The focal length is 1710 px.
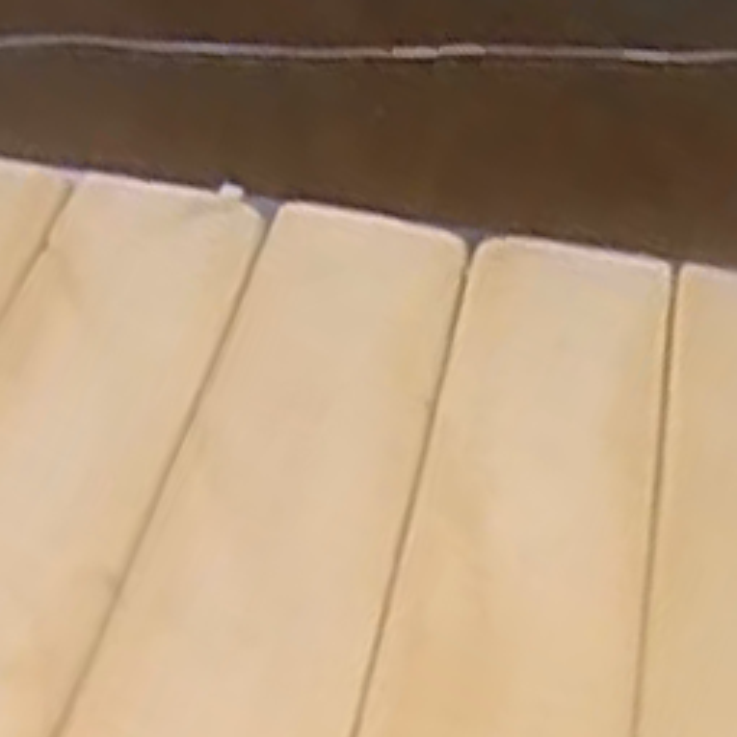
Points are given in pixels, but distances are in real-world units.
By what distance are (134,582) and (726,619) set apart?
0.179 m

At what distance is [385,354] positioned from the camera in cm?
60.6

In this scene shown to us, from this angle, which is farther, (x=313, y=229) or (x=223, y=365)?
(x=313, y=229)

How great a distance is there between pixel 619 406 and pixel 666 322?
5.5cm

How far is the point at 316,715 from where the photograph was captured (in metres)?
0.464

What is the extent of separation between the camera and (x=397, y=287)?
0.637m

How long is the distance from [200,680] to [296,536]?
0.223 ft

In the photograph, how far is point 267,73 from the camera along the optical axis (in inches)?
99.47

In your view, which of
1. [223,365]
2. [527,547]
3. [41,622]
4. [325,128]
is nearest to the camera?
[41,622]

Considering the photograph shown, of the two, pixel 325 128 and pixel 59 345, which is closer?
pixel 59 345

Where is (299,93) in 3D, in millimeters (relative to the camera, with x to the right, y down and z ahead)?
(-100, -396, 2535)

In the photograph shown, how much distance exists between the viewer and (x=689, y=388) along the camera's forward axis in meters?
0.610

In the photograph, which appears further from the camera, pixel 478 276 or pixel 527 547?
pixel 478 276

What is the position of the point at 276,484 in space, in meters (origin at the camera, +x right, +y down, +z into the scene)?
(-0.029, 0.037, 0.545)

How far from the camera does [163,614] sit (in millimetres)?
492

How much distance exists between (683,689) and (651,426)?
12.4cm

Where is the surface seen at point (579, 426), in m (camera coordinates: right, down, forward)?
(0.072, 0.020, 0.585)

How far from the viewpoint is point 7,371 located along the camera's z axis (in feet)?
1.908

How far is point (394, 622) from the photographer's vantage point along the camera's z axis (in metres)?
0.498

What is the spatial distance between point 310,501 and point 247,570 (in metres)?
0.039

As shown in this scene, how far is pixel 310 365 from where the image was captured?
0.596 metres

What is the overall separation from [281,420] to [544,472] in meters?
0.089

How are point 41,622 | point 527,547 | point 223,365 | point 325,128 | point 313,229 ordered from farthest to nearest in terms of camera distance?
point 325,128, point 313,229, point 223,365, point 527,547, point 41,622
